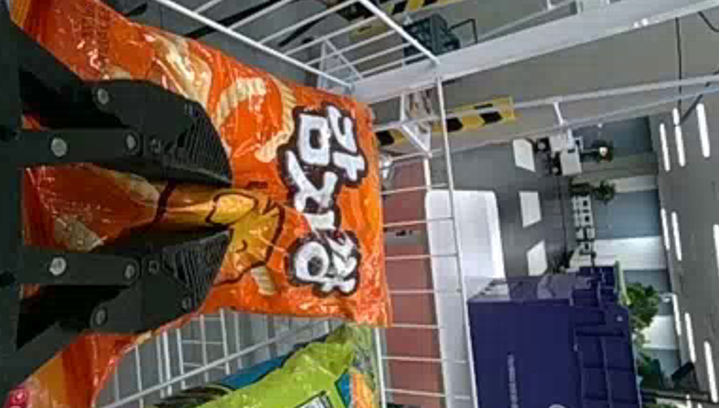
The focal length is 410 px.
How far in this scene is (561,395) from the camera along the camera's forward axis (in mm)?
827

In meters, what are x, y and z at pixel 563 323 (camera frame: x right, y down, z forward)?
(0.416, 0.245, 0.822)

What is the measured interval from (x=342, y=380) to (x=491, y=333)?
0.74 metres

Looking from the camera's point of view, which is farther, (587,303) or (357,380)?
(587,303)

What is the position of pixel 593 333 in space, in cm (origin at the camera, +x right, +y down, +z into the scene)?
(46.1, 25.5, 79.1)

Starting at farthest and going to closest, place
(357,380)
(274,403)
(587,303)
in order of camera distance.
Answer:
1. (587,303)
2. (357,380)
3. (274,403)

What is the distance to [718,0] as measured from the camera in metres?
0.23

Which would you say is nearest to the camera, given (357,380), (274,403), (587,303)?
(274,403)

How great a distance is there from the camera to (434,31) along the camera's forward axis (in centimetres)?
171.4

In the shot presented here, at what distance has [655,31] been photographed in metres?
1.58

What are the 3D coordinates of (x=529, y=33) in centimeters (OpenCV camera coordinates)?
(11.6, -11.7, 27.7)

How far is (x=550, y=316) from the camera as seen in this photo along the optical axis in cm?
83.7

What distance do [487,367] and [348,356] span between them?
0.75 meters

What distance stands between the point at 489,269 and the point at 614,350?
15.20 inches

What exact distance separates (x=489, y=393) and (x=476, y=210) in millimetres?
455

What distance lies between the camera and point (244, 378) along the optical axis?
0.21 meters

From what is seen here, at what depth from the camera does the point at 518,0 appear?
6.210 feet

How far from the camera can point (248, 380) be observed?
210 mm

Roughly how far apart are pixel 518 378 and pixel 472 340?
0.12 m

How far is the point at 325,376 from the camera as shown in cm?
24.8

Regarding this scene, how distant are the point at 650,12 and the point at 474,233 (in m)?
0.86

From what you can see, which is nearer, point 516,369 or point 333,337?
point 333,337

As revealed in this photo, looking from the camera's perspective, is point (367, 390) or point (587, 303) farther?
point (587, 303)
